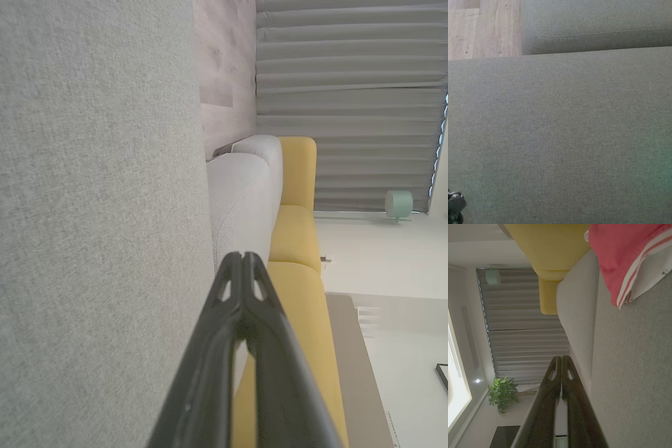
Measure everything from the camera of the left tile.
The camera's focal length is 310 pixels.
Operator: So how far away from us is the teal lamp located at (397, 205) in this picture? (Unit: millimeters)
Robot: Approximately 3078 millimeters
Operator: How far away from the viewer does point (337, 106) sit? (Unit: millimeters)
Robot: Approximately 3351 millimeters
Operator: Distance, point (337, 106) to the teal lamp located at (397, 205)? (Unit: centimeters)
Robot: Approximately 126.1 centimeters
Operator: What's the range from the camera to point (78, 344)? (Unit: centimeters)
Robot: Approximately 15.7 centimeters
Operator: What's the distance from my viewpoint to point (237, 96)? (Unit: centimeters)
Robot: Approximately 240.4 centimeters
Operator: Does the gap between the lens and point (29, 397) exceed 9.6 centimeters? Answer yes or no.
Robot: Yes
